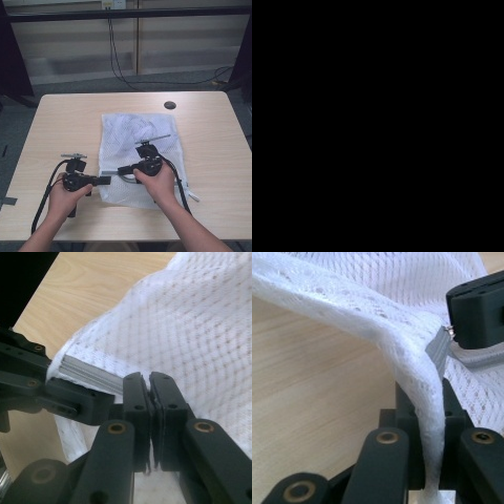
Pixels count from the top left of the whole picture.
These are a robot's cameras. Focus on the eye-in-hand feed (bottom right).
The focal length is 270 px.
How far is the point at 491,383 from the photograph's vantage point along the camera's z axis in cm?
22.2

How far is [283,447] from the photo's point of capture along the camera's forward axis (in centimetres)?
12.9

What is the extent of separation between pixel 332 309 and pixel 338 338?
74 mm

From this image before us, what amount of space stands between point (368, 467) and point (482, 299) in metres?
0.08

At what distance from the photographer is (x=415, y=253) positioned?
208 millimetres

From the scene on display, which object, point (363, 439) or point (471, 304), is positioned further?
point (363, 439)

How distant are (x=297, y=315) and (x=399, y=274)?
8.5 centimetres

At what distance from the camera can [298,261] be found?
5.14 inches

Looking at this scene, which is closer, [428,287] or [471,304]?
[471,304]

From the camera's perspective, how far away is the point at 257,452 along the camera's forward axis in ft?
0.40

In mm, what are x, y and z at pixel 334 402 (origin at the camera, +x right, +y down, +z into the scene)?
(-24, 14, 153)

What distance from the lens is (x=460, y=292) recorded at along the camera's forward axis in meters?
0.12

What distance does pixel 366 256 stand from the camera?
0.19 m

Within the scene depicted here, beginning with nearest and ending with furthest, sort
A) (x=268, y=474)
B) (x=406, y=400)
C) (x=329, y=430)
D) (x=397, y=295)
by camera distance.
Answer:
(x=406, y=400) < (x=268, y=474) < (x=329, y=430) < (x=397, y=295)

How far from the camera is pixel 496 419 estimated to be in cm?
21.4

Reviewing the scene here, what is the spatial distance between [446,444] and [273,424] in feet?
0.28

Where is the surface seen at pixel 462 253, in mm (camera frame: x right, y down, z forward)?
(81, -119, 251)
